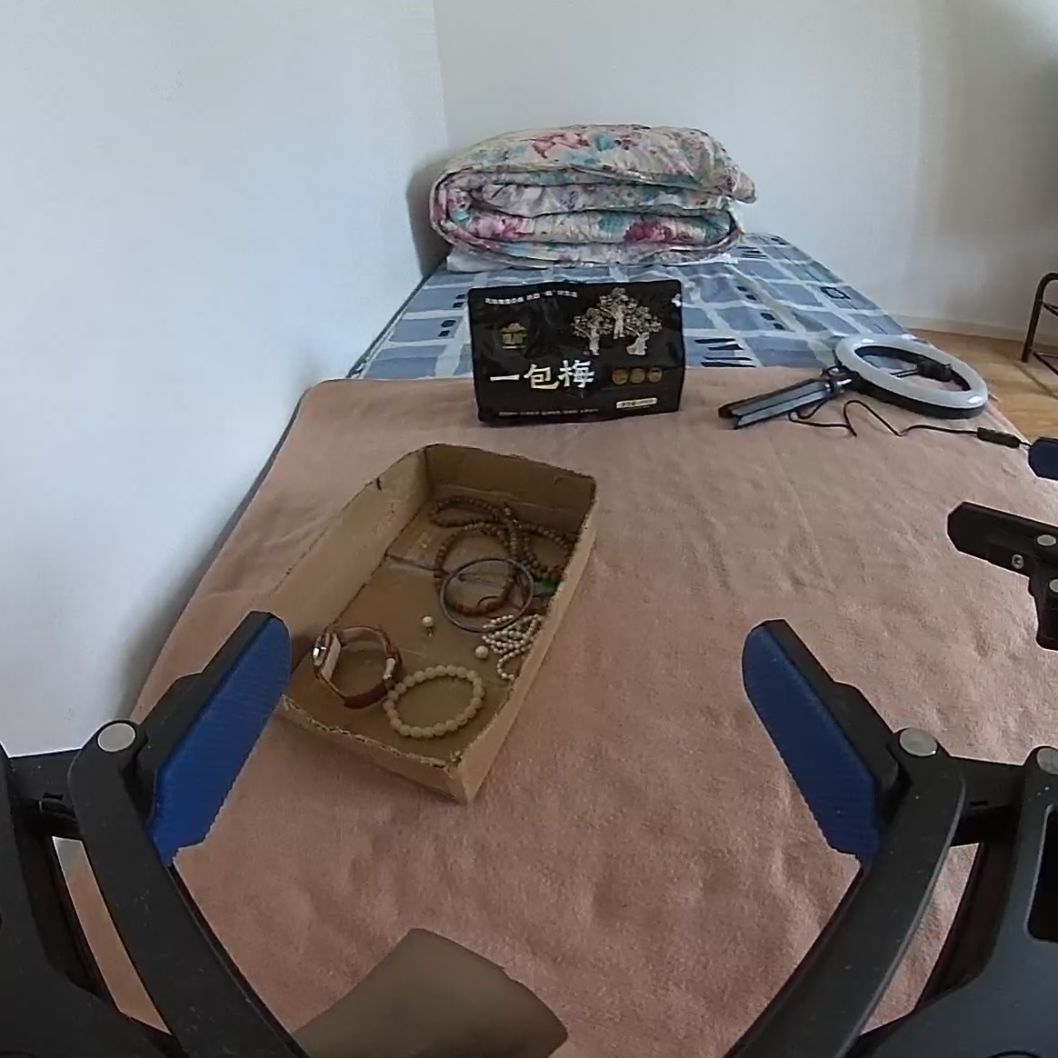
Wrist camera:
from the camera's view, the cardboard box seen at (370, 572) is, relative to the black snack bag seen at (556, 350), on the left.
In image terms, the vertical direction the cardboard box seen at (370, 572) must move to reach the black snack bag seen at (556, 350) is up.
